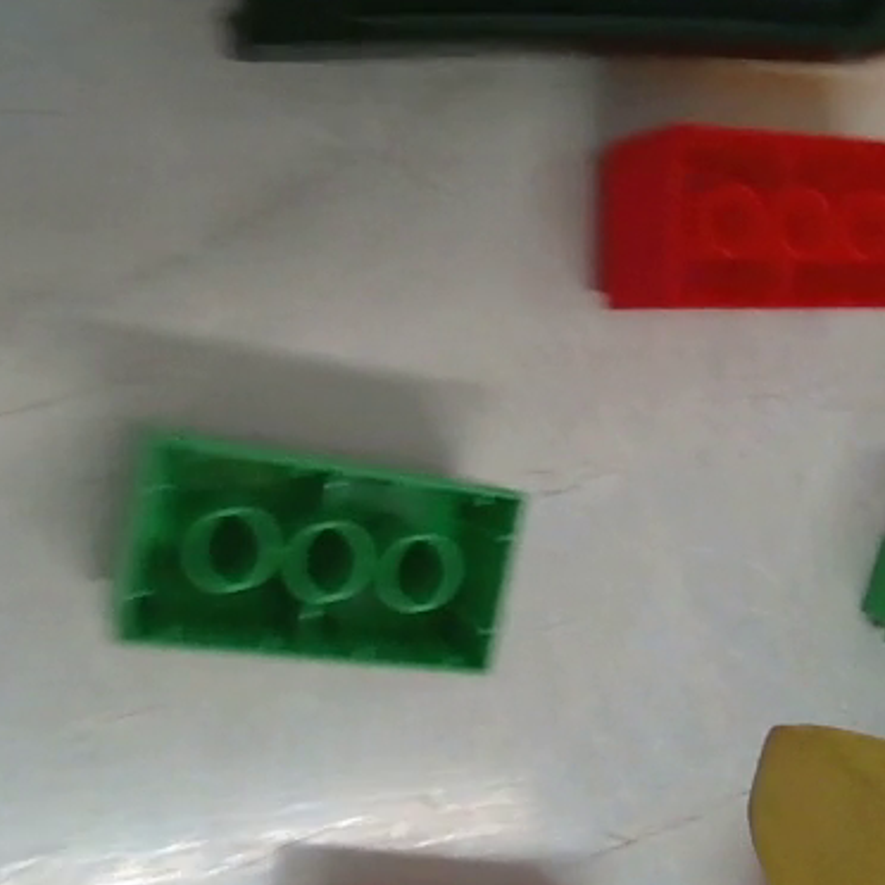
Were the wrist camera rolled upside down about its lens axis, would the green lego at pixel column 258, row 550 show up to the right or left of the red lego at pixel column 717, row 217?
a. right
b. left
Answer: a.
Is the red lego at pixel column 717, row 217 lost if only the left half of the frame is kept?
a. no
b. yes
Answer: b.
